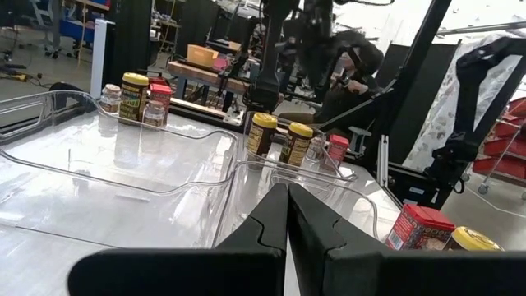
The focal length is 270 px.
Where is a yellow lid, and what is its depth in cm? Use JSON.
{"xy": [265, 120], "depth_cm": 53.7}
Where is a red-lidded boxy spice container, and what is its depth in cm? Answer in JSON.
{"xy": [422, 224], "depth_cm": 37.3}
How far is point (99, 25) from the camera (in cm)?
256.8
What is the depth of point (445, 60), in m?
3.26
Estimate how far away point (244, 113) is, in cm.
83.9
